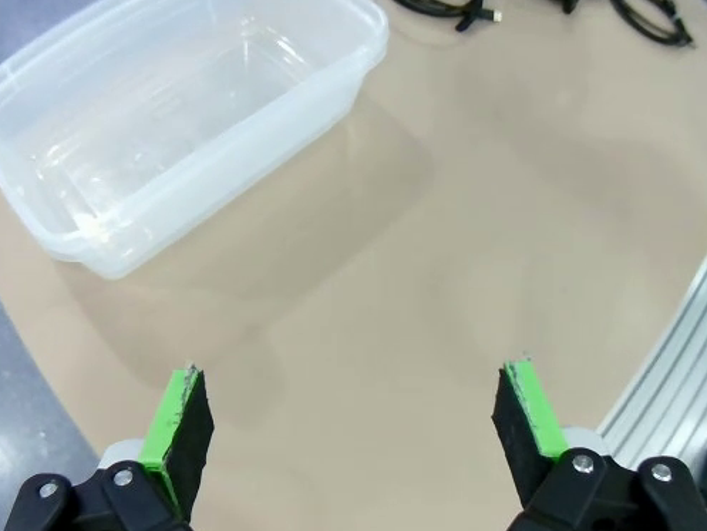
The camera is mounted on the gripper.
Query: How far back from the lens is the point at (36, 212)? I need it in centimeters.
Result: ~31.6 centimeters
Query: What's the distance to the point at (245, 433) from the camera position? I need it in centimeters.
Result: ~37.7 centimeters
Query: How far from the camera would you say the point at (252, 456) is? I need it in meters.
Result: ~0.371 meters
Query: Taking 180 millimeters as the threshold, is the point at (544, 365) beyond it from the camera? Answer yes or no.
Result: yes
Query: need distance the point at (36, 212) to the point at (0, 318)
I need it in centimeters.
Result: ~122.5 centimeters
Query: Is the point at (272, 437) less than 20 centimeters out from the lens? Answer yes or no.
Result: no
